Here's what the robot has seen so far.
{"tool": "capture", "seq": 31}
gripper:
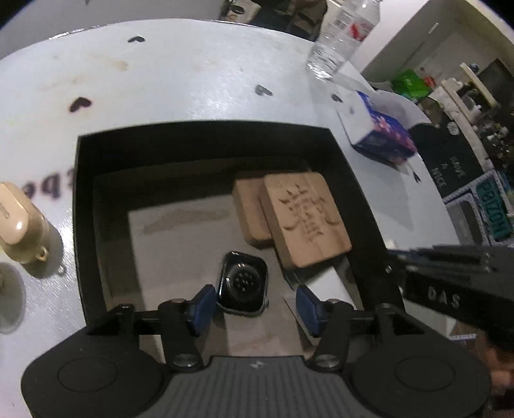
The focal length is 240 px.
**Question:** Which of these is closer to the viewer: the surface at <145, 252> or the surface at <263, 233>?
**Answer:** surface at <145, 252>

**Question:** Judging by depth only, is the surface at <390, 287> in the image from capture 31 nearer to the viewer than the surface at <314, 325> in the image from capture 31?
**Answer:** No

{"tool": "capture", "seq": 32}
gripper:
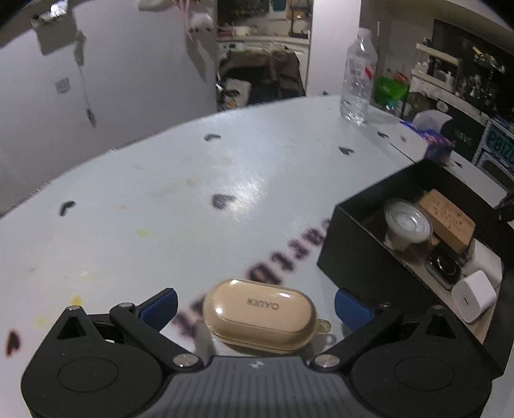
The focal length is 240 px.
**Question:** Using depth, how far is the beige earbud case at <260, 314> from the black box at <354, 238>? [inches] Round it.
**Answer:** 3

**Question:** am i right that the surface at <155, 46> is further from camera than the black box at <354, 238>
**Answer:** Yes

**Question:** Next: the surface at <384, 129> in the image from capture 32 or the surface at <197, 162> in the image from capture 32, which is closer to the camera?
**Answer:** surface at <197, 162> in the image from capture 32

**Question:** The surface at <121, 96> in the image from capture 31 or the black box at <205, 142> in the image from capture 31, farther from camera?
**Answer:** surface at <121, 96> in the image from capture 31

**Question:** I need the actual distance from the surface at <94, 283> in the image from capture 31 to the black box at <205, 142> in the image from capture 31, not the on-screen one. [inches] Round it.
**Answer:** 5

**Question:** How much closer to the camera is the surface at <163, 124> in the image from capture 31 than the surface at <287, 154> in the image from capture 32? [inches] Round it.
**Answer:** 8

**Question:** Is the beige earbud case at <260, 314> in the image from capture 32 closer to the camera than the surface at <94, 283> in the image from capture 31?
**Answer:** No

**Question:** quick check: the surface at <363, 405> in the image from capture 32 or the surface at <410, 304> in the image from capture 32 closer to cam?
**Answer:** surface at <363, 405> in the image from capture 32

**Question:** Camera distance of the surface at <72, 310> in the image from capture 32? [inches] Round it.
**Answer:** 3

